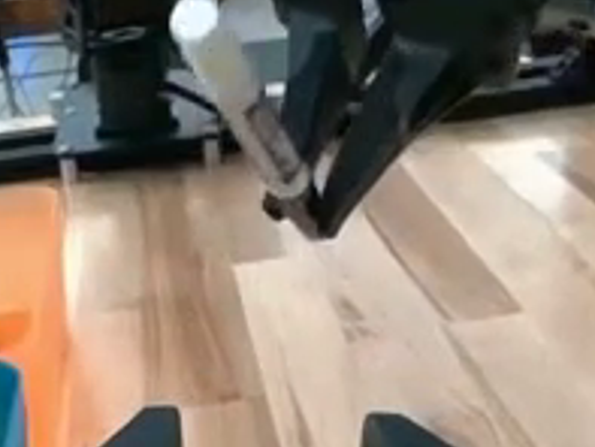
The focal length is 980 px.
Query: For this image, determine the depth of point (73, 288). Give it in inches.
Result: 22.1
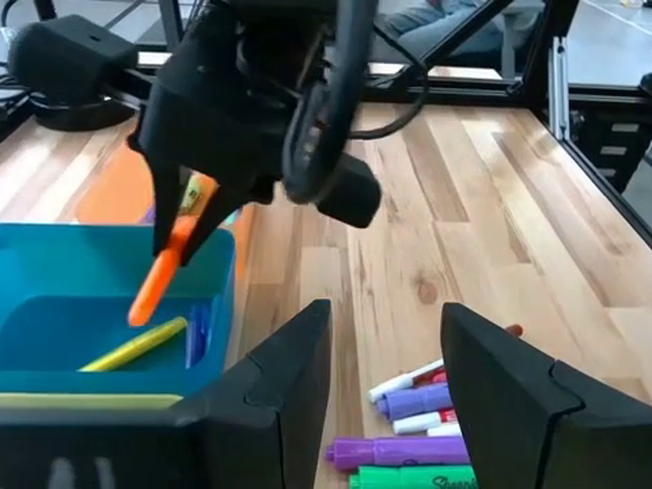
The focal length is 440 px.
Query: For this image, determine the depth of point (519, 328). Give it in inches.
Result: 13.6
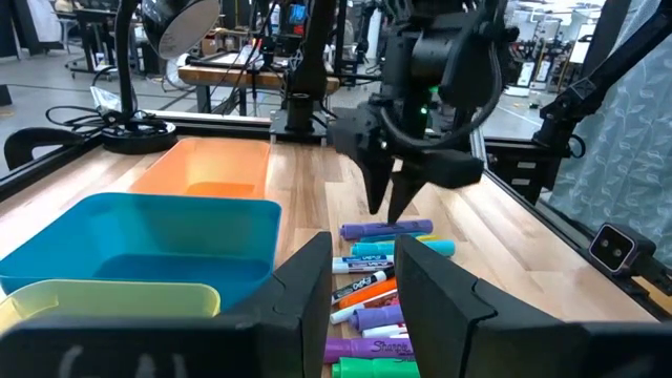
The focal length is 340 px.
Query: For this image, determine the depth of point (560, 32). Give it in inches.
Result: 152.0
